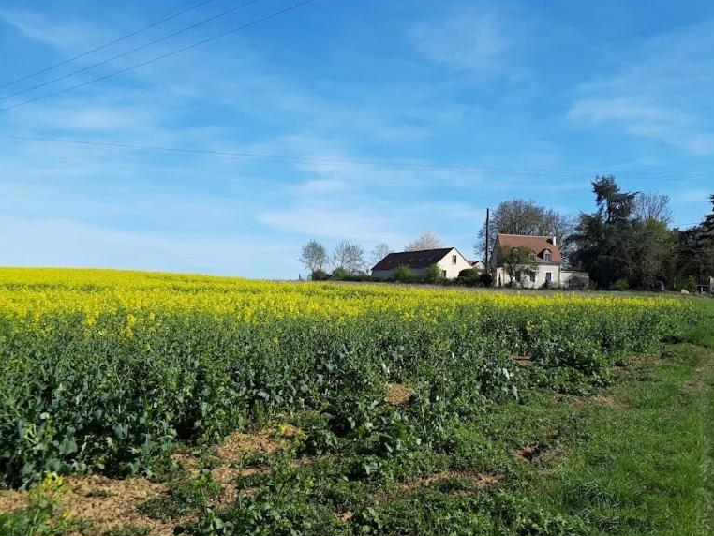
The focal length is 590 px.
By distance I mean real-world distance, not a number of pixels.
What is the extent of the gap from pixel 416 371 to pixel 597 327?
788cm

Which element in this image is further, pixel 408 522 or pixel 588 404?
pixel 588 404

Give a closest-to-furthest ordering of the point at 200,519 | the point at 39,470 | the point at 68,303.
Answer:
the point at 200,519, the point at 39,470, the point at 68,303

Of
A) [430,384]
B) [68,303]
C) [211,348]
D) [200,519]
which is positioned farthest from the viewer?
[68,303]

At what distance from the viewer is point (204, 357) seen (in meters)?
7.39

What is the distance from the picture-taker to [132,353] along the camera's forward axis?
23.8 ft

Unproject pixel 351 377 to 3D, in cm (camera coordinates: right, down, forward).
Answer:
(-8, 165, 893)

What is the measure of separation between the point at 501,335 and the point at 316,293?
12.7 m

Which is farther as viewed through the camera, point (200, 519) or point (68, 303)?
point (68, 303)

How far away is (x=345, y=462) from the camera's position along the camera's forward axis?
6740 mm

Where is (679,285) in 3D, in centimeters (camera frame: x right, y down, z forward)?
(3341, 181, 6044)

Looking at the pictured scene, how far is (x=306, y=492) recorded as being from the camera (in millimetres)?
5226

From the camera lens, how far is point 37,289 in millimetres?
21873

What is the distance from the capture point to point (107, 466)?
6163 mm

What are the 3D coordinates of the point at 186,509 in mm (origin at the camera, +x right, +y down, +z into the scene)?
(-1523, 2164, 5359)

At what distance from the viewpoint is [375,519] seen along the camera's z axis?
204 inches

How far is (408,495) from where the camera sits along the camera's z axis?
6.04 meters

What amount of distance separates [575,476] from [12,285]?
2265 centimetres

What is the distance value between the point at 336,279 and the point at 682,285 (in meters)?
35.6

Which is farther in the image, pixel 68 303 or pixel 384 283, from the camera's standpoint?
pixel 384 283

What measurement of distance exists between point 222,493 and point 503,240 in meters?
69.4

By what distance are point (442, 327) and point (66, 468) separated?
773 centimetres

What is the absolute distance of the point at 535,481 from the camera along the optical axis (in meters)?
6.50
